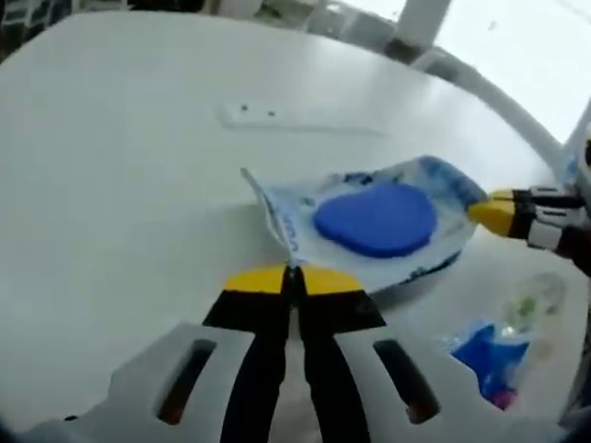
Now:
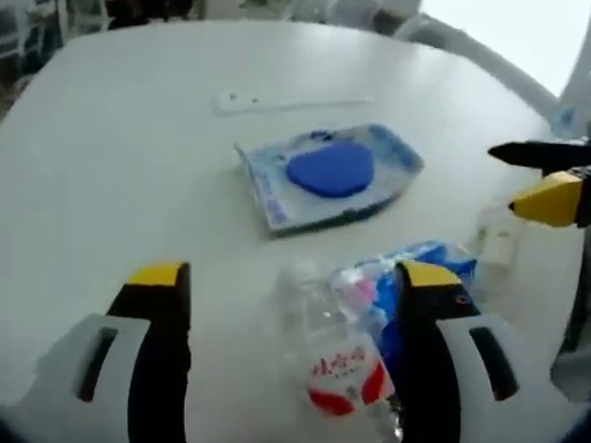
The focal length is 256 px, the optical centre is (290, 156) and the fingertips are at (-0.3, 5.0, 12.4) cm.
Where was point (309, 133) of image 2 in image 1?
[343, 175]
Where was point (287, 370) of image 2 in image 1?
out of view
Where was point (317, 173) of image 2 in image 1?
[359, 224]
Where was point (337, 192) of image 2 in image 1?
[391, 249]
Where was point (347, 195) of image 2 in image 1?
[405, 253]
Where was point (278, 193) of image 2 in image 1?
[307, 248]
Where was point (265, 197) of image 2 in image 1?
[290, 249]
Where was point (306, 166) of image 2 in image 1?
[343, 214]
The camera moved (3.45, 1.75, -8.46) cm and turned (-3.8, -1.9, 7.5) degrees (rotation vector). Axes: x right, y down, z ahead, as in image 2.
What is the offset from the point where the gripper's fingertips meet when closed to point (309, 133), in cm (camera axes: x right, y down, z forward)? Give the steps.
Match in image 1: (343, 175)
Lens distortion: small
Without the rotation = (343, 175) rotated by (3.8, 1.9, -7.5) degrees = (353, 150)
Parallax in x = 353 - 309 = 44 px
Pixels from centre = 353 - 290 = 63 px
Depth = (focal length · move right - pixels from centre · move ahead) / parallax = (256 · 3.45 - 63 · (-8.46)) / 44 = (883.2 - (-532.98)) / 44 = 1416.18 / 44 = 32.2 cm
Right of the camera = (x - centre x) · depth / focal length = (309 - 290) · 32.2 / 256 = 2.4 cm
Down from the camera = (y - centre y) · depth / focal length = (133 - 156) · 32.2 / 256 = -2.9 cm
From the fingertips = (right, down, depth) - fingertips = (2.4, -2.9, 32.2) - (-0.3, 5.0, 12.4) = (2.7, -7.9, 19.8) cm
Between the fingers? no
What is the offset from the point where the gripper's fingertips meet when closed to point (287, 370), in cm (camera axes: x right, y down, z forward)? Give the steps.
Match in image 1: out of view, so can't triangulate
Depth ≈ 13.2 cm
Right of the camera ≈ -0.2 cm
Down from the camera ≈ 14.9 cm
From the fingertips = (right, down, depth) - fingertips = (-0.2, 14.9, 13.2) - (-0.3, 5.0, 12.4) = (0.1, 9.9, 0.8) cm
Between the fingers? no
